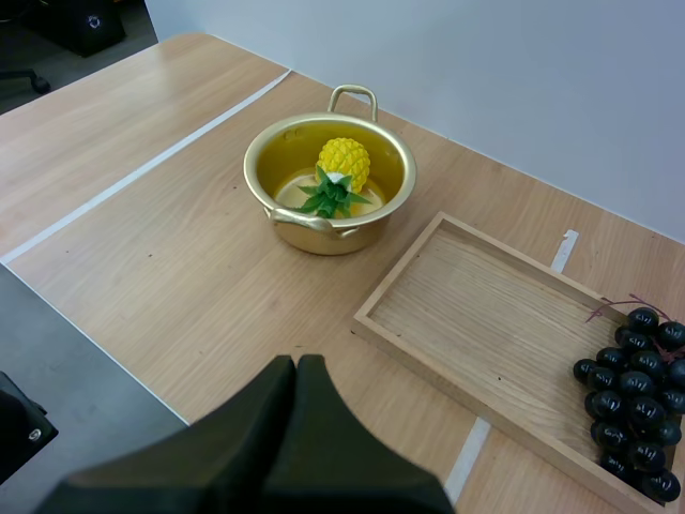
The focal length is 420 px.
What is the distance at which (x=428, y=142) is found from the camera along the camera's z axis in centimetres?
54.5

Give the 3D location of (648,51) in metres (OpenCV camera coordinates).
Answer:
(0.269, -0.186, 0.368)

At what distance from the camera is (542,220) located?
18.56 inches

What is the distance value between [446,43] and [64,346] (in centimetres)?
115.0

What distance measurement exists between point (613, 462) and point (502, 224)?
251 millimetres

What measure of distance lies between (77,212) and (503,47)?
486 mm

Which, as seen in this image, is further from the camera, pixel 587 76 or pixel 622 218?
pixel 622 218

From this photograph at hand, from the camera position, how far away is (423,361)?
0.337 metres

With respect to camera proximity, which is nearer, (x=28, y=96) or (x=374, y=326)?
(x=374, y=326)

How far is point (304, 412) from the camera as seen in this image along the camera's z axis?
0.082 metres

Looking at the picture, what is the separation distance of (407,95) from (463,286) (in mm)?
283

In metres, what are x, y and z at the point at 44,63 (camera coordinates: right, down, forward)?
(-1.281, -0.836, 1.754)

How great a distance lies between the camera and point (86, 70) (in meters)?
1.744

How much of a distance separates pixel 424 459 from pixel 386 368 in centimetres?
7.6

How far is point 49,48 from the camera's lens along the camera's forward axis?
1.825 meters

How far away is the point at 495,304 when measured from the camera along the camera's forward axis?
39.0 centimetres

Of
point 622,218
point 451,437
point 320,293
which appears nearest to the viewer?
point 451,437

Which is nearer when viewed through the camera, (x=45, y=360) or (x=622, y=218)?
(x=622, y=218)

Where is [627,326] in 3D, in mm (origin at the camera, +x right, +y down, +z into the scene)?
(239, 56, 350)

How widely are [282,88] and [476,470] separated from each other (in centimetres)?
53.7

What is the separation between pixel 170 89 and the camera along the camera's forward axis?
1.931ft

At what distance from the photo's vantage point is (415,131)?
55.7 cm

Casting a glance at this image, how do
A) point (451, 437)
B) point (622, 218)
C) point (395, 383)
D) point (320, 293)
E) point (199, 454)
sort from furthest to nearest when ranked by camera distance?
point (622, 218) > point (320, 293) > point (395, 383) > point (451, 437) > point (199, 454)
